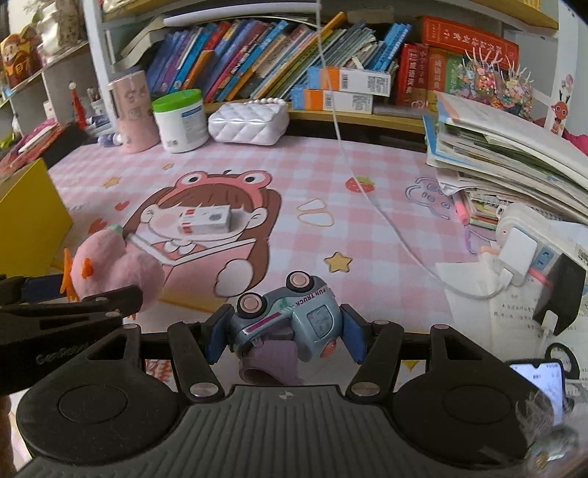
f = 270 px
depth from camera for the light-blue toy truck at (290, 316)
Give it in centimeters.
Maybe 12.0 cm.
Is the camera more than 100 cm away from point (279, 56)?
no
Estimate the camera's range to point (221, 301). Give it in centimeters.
Looks like 23.2 cm.
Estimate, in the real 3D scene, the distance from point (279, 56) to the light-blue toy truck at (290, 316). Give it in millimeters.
roughly 528 mm
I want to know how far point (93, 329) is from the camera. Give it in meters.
0.091 m or so.
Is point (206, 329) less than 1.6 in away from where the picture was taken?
no
